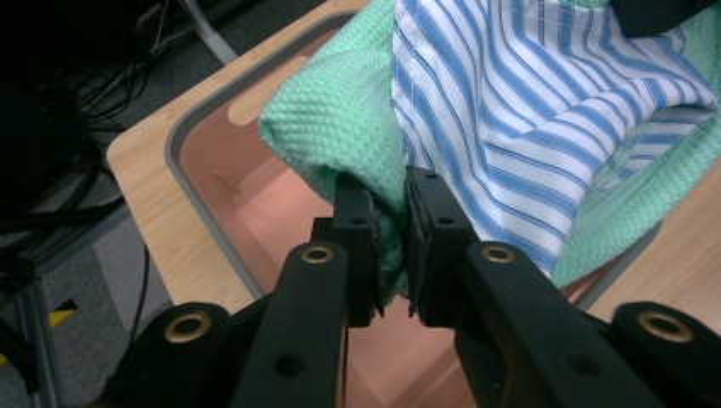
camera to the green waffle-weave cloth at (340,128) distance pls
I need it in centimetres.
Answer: 9.4 cm
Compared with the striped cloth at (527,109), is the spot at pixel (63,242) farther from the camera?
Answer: yep
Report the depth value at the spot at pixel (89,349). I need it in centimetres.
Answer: 107.6 cm
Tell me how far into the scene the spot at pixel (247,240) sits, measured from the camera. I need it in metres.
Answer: 0.275 m
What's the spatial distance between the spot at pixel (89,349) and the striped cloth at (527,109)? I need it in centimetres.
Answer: 135.9 cm
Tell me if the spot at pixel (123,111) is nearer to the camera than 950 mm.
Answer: nope
